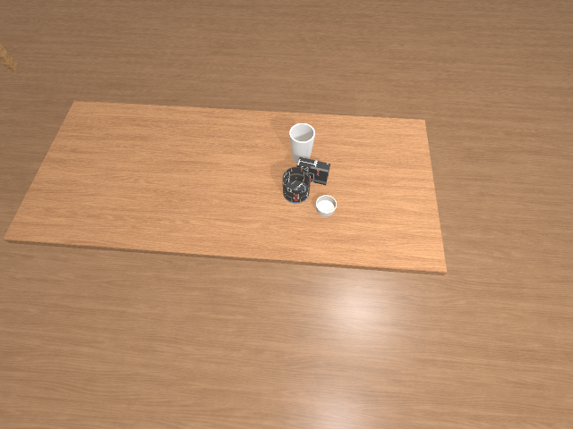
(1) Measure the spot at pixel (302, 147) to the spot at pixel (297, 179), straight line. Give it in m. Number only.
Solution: 0.097
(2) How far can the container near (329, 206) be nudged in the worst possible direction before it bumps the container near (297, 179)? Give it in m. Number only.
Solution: 0.033
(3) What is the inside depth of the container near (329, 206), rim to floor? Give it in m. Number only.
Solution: 0.024
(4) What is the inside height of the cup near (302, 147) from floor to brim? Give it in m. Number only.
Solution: 0.112
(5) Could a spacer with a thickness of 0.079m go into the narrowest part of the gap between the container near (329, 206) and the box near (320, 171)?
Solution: nope
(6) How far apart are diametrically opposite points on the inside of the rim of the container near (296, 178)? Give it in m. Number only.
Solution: 0.077
